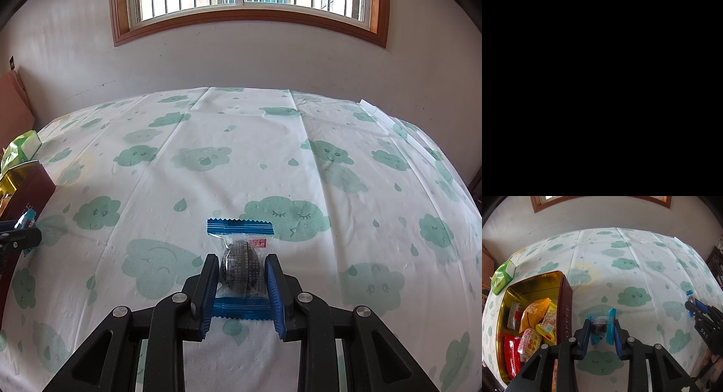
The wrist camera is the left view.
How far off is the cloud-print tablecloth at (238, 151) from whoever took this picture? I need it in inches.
8.6 inches.
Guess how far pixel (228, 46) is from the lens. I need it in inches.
32.1 inches.
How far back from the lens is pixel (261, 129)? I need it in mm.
256 millimeters.
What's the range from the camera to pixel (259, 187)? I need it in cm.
17.9 centimeters.
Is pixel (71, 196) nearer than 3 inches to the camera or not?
No.
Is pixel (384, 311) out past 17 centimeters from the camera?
No.
